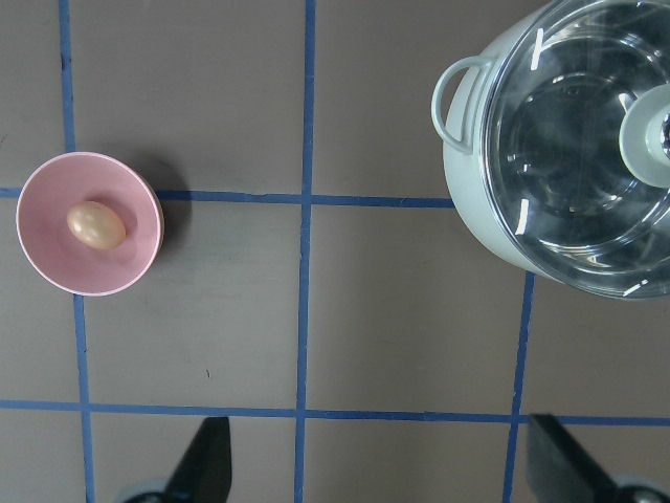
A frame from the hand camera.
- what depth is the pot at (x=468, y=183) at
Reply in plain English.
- Maybe 40.8 cm.
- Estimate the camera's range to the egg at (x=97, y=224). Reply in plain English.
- Around 47.9 cm.
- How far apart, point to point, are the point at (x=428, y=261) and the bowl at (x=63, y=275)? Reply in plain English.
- Close to 36.4 cm.
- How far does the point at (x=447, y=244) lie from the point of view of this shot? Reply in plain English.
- Its depth is about 51.1 cm.
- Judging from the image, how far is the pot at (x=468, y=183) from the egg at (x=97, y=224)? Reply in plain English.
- 35.6 cm or so.
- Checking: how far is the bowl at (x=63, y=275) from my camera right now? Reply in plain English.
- About 46.5 cm.
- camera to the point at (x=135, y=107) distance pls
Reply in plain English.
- 48.8 cm or so.
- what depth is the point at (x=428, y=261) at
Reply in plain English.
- The depth is 51.3 cm.
